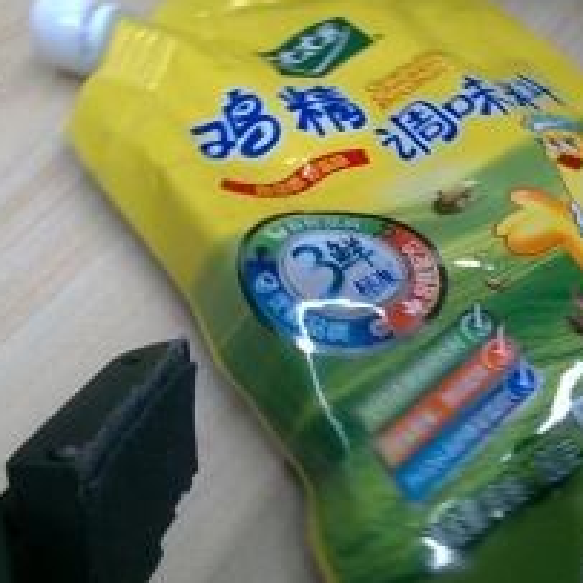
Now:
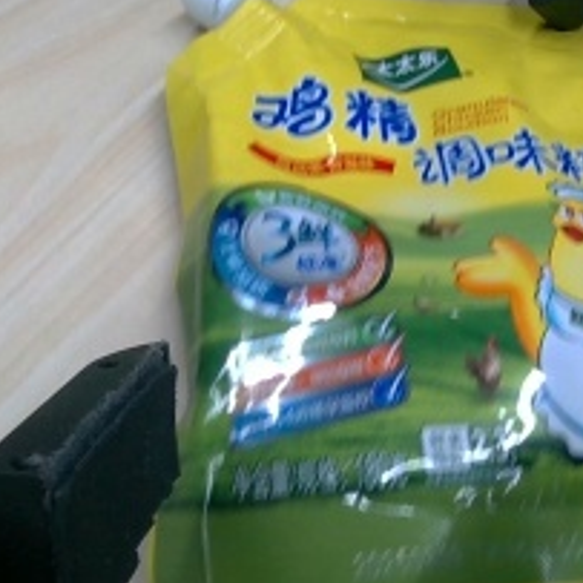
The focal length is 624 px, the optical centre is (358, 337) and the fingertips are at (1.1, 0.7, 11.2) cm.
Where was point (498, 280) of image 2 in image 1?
[541, 231]
